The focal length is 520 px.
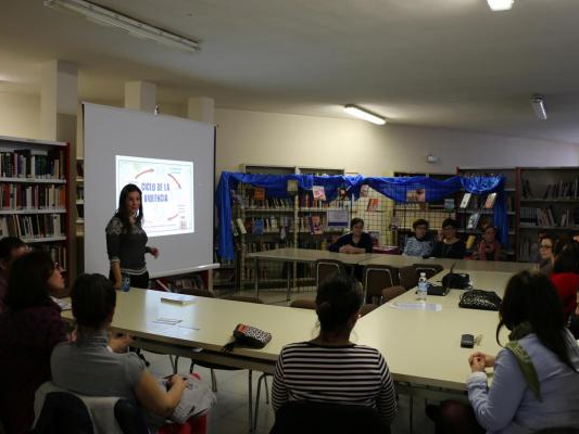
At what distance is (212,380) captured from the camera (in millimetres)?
4184

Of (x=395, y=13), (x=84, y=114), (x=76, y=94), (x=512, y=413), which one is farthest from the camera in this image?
(x=76, y=94)

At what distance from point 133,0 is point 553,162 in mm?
11315

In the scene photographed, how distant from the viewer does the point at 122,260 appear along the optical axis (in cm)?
446

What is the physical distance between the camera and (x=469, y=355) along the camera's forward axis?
2.53m

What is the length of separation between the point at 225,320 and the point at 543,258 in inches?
131

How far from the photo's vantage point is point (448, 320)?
3.28m

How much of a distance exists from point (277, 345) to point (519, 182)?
681cm

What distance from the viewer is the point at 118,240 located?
14.2ft

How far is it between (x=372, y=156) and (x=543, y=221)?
362 cm

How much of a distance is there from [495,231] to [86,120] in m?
5.67

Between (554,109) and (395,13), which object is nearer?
(395,13)

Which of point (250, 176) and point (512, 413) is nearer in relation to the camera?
point (512, 413)

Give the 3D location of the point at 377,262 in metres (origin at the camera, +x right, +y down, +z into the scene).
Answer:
(1.07, 0.55, 6.32)

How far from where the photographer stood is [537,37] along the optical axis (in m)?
4.88

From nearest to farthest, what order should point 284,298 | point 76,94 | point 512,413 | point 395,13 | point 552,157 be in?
point 512,413, point 395,13, point 76,94, point 284,298, point 552,157

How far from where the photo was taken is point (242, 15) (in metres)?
4.54

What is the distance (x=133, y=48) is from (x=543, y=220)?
6474 millimetres

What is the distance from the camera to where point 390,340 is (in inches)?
110

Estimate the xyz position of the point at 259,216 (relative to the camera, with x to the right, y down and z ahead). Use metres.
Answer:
(-0.52, -0.01, 8.93)

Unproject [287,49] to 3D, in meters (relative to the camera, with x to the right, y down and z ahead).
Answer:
(-0.02, -1.77, 5.51)

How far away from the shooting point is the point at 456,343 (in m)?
2.73

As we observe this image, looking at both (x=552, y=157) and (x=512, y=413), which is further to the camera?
(x=552, y=157)
